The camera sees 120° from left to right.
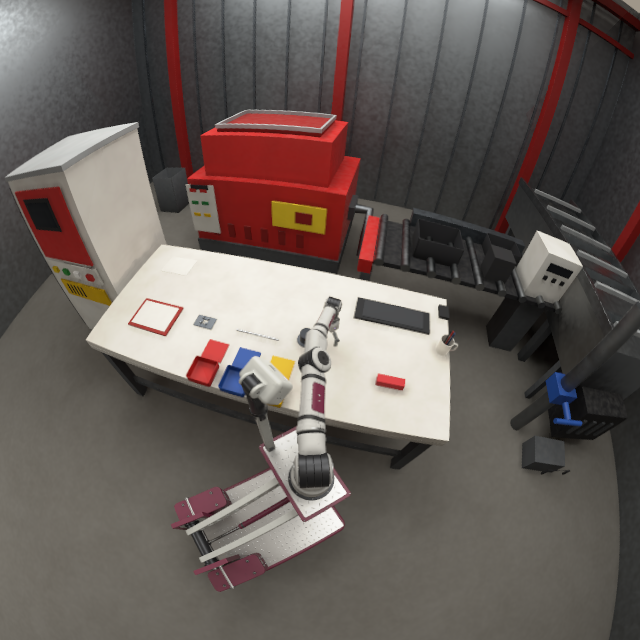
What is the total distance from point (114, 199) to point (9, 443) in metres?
2.375

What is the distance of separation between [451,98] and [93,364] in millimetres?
4780

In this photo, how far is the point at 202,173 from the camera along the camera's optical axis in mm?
2597

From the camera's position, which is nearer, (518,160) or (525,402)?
(525,402)

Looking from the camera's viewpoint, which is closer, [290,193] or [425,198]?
[290,193]

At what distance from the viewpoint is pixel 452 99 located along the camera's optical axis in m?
2.770

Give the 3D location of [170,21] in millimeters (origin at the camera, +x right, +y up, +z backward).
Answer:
(-2002, 3997, -2301)

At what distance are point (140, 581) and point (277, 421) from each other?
1543 mm

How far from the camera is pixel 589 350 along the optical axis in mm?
1502

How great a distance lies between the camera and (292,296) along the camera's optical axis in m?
1.795

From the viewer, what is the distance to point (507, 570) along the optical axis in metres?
1.321

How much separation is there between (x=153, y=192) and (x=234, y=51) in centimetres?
257.4

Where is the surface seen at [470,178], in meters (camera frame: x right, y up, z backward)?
(2.045, 1.922, -3.486)

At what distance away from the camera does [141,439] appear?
1.841m

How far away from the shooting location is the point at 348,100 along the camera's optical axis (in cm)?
312.3

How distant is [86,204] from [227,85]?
10.323 feet

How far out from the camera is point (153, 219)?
1991 mm

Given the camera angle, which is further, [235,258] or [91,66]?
[91,66]

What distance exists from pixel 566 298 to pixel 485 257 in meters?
0.781

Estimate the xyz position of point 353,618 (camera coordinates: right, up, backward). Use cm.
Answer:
(20.1, -179.3, -119.5)

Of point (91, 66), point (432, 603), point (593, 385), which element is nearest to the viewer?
point (432, 603)

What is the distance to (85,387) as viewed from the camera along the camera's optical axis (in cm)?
202.8

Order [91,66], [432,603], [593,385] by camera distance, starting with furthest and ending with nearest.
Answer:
[91,66] → [593,385] → [432,603]
